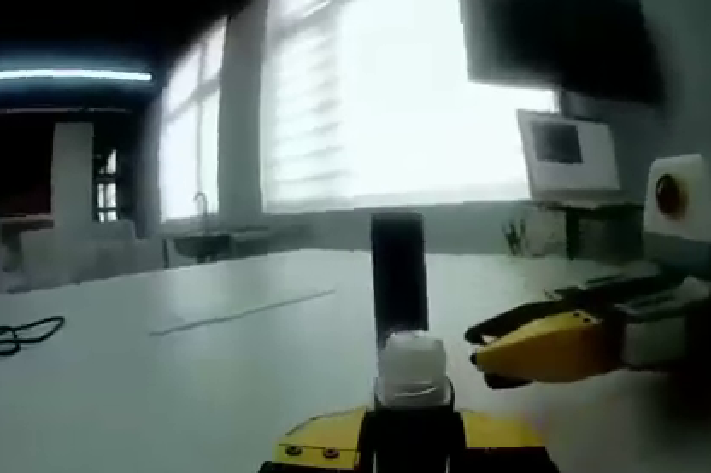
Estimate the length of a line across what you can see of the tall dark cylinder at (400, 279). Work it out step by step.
Actual size ≈ 3.3 cm
Edge pixels: (374, 281), (427, 278)
Apparent size = √((427 - 374)² + (281 - 278)²) = 53 px
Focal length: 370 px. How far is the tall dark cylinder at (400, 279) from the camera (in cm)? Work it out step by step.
Depth = focal length · actual size / apparent size = 370 · 3.3 / 53 = 23.0 cm
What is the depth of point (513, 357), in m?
0.14
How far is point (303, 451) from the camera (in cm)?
8.1
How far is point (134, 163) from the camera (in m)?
3.95
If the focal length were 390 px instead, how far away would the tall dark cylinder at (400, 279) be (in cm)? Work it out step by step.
Depth = focal length · actual size / apparent size = 390 · 3.3 / 53 = 24.3 cm
